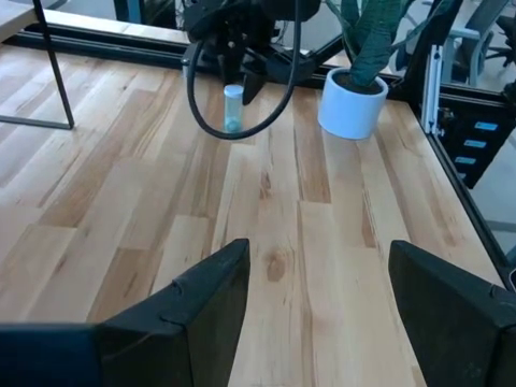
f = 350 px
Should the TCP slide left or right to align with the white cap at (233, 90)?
Left.

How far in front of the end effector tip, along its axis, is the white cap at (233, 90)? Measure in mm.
390 mm.

